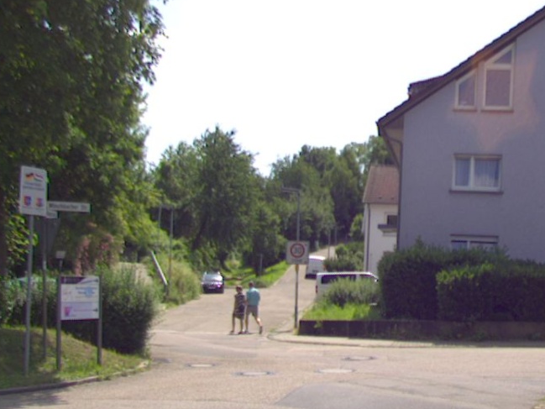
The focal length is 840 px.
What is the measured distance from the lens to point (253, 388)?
1324 centimetres

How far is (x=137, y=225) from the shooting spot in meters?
32.9

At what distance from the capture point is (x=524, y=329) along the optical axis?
2370 centimetres

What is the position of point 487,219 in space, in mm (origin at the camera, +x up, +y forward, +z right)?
(-473, 28979, 7584)

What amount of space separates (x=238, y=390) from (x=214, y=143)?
2635 inches

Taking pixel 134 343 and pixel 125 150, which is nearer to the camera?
pixel 134 343

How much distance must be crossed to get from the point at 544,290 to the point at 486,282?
1.68m

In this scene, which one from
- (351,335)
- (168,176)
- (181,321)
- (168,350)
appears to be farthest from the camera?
(168,176)

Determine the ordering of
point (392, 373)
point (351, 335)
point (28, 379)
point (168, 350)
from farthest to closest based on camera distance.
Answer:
1. point (351, 335)
2. point (168, 350)
3. point (392, 373)
4. point (28, 379)

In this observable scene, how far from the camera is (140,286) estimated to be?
19.1 metres

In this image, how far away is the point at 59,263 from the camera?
85.1 ft

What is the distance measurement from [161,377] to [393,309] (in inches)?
485

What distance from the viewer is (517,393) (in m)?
11.8

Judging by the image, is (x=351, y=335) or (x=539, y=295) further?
(x=351, y=335)

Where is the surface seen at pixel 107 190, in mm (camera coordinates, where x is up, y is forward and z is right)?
(365, 25703, -4789)

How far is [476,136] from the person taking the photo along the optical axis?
29344 mm

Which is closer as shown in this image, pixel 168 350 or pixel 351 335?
pixel 168 350

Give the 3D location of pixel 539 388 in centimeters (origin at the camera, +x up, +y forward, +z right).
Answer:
(-277, 1253, 418)

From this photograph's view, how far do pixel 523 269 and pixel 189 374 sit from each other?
41.0ft

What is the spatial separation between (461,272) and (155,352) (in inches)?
361

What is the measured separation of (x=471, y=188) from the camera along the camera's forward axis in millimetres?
29342

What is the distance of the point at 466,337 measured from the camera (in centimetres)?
2399

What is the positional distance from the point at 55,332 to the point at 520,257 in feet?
56.6
